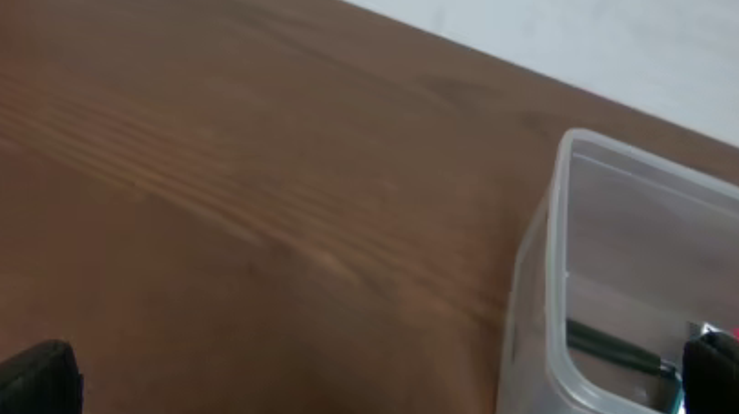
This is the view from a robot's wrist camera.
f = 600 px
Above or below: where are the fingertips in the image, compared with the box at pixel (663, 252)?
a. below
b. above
a
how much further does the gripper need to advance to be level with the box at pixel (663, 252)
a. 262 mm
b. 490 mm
a
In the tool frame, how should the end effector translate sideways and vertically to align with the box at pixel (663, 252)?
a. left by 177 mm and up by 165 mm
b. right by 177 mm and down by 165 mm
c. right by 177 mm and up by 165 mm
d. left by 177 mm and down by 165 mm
b
